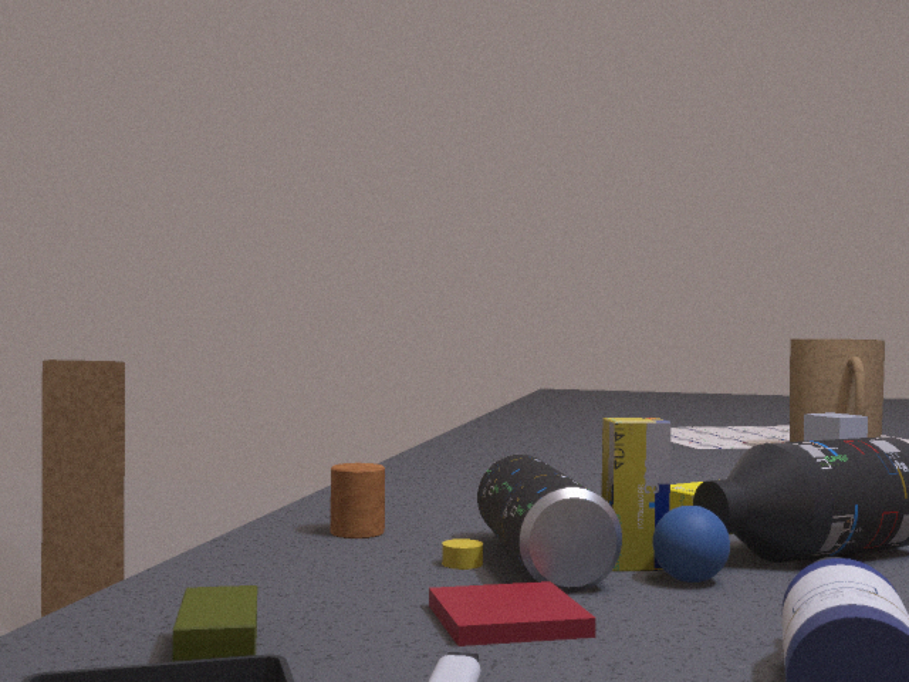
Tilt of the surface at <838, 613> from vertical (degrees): 74°
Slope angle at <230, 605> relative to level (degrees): 0°
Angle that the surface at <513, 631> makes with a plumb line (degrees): 0°
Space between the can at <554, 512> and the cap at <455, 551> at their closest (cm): 1.0cm
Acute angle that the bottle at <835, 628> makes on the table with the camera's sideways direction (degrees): 73°
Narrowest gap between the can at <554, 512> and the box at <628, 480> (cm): 0.7cm
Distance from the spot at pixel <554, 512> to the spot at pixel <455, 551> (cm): 7.8cm
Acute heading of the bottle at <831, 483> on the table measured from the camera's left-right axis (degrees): 26°
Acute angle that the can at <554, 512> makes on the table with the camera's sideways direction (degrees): 82°
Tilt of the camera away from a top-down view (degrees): 89°
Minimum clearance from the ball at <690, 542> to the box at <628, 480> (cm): 0.3cm
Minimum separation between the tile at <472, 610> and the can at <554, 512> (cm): 0.6cm
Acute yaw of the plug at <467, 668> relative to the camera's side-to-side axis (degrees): 81°
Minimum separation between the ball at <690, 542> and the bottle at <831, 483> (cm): 0.9cm
